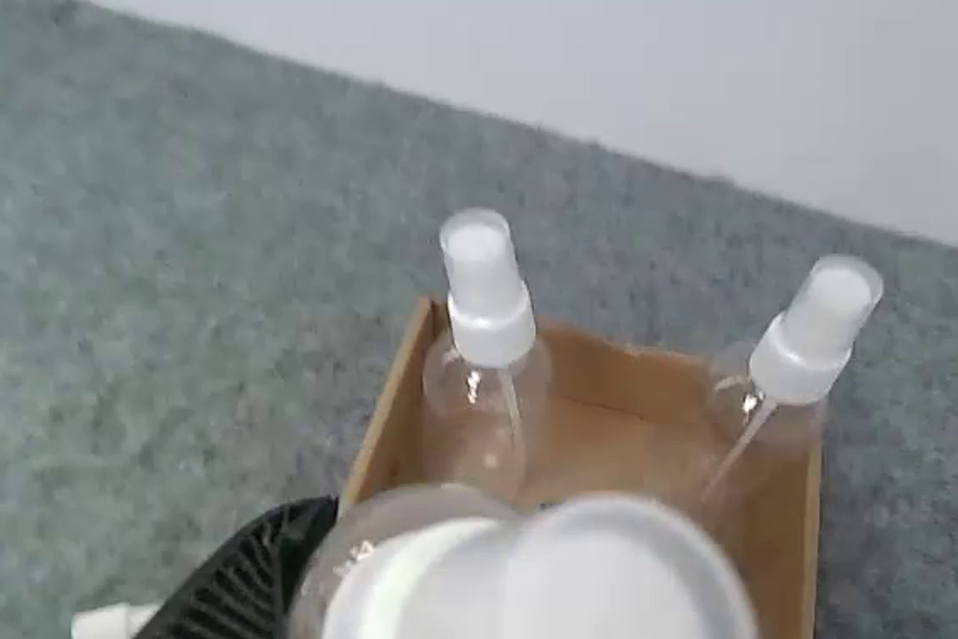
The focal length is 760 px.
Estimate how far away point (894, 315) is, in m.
0.376
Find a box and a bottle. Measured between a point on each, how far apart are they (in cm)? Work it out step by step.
Box: at (620, 398), depth ≈ 33.1 cm
Bottle: at (485, 377), depth ≈ 23.4 cm
Offset across the image ≈ 6.2 cm
Depth offset = 33.1 - 23.4 = 9.7 cm
Total distance = sqrt(offset across the image^2 + depth offset^2) = sqrt(6.2^2 + 9.7^2) = 11.5 cm
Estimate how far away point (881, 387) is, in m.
0.354
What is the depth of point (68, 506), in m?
0.305
